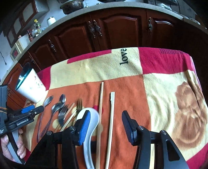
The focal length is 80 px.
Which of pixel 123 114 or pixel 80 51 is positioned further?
pixel 80 51

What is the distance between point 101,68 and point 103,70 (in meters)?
0.011

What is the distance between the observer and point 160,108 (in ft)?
0.484

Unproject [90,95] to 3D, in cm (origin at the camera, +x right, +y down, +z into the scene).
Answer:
(-3.8, 0.8, 20.8)

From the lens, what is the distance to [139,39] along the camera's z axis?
495 mm

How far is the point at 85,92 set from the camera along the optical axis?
219 millimetres

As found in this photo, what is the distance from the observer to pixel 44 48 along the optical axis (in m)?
0.542

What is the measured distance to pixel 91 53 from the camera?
0.801 feet

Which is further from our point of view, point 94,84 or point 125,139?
point 94,84

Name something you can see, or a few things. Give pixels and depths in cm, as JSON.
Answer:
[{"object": "patchwork blanket", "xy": [162, 80], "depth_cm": 18.3}, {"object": "pale chopstick", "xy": [112, 107], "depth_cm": 17.5}, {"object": "ceramic spoon", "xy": [93, 117], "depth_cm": 16.6}, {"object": "wooden chopstick", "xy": [101, 101], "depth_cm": 19.0}]

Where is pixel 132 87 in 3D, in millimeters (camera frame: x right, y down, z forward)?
(70, -12, 195)

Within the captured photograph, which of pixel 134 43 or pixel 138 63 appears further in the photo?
pixel 134 43

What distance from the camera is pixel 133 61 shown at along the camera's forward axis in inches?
8.26

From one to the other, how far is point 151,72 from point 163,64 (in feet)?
0.200

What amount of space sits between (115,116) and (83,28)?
63.6cm

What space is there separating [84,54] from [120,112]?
0.220 m

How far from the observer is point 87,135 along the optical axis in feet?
0.470

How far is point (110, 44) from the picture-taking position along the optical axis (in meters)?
0.568
